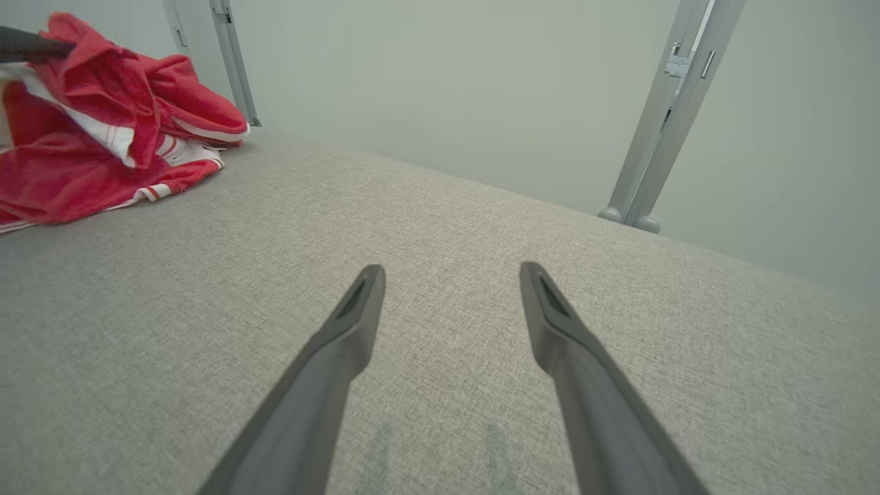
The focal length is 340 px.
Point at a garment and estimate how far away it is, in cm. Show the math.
Pixel: (120, 126)
Opposite edges: (102, 36), (128, 203)
Size in the image = sqrt((128 - 102)^2 + (203 - 36)^2) = 169 px
Physical size ≈ 15.3 cm
Depth = focal length * physical size / size in the image = 340 * 15.3 / 169 = 30.8 cm
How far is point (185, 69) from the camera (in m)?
0.357
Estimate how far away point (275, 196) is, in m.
0.313
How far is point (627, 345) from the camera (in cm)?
19.0
